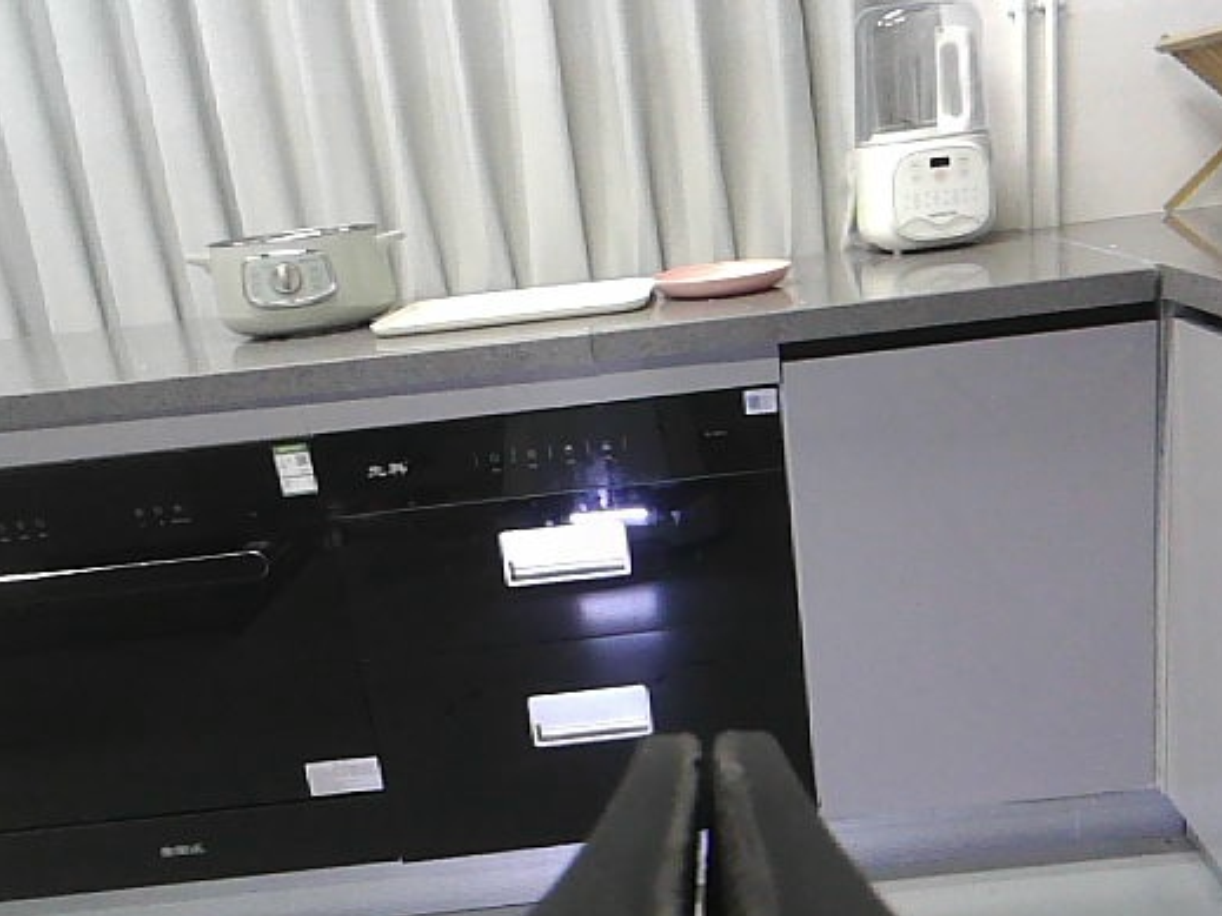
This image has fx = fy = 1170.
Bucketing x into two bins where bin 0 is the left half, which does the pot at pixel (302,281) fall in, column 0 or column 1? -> column 0
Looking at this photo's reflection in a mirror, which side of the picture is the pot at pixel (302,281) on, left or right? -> right
